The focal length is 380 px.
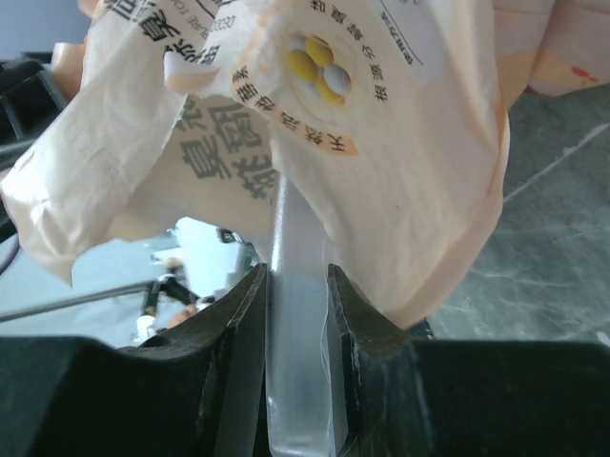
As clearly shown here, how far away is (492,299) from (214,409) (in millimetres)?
221

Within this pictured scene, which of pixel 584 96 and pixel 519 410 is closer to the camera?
pixel 519 410

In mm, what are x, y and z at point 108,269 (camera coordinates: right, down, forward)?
(-1402, 298, 2560)

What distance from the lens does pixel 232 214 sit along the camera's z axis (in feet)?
0.564

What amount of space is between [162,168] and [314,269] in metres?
0.077

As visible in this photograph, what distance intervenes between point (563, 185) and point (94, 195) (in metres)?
0.206

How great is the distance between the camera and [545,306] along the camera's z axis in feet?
0.676

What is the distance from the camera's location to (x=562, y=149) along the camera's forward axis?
18.2 cm

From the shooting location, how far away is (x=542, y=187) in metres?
0.195

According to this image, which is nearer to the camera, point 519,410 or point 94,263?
point 519,410

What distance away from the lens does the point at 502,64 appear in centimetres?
13.7

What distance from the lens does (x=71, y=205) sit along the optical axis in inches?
4.58

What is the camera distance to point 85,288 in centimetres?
249.2

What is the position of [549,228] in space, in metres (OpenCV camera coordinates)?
(0.125, 0.001, 0.196)

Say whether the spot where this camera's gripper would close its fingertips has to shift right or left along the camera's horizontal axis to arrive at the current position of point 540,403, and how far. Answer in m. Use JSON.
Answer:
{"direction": "right", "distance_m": 0.024}

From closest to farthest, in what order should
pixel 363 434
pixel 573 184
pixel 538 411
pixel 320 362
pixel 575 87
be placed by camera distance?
pixel 538 411
pixel 363 434
pixel 320 362
pixel 575 87
pixel 573 184

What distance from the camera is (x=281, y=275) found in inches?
5.46

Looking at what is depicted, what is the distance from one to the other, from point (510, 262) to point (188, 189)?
187 millimetres

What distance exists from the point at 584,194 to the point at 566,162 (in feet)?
0.059

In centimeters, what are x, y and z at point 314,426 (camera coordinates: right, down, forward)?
(0.1, 6.6, 12.3)

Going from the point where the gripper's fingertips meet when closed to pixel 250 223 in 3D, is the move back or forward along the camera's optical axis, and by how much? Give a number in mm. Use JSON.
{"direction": "forward", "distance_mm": 23}

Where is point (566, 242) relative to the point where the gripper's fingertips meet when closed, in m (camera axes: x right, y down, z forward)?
(0.135, -0.010, 0.040)

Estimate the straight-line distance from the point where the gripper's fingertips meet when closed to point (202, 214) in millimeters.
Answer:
56

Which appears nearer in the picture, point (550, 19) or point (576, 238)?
point (550, 19)

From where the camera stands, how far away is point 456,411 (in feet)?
0.098

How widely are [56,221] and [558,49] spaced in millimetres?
186

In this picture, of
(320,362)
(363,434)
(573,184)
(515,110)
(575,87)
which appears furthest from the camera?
(515,110)
